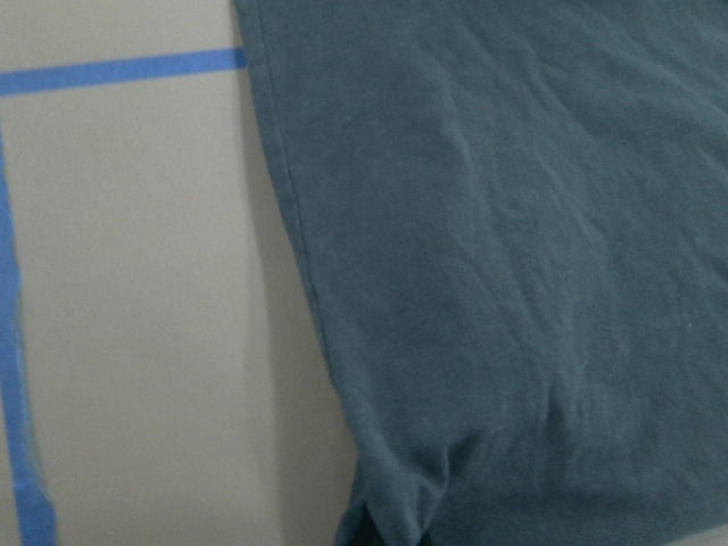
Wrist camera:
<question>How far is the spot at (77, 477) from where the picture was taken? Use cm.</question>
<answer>16.0 centimetres</answer>
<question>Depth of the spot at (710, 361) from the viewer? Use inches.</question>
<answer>8.3 inches</answer>
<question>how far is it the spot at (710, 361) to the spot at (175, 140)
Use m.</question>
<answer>0.226 metres</answer>
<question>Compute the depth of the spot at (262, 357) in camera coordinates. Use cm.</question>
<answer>18.1 centimetres</answer>
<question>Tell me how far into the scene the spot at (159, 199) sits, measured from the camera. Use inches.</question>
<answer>7.5 inches</answer>
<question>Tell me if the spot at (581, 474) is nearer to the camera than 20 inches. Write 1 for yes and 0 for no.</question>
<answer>1</answer>
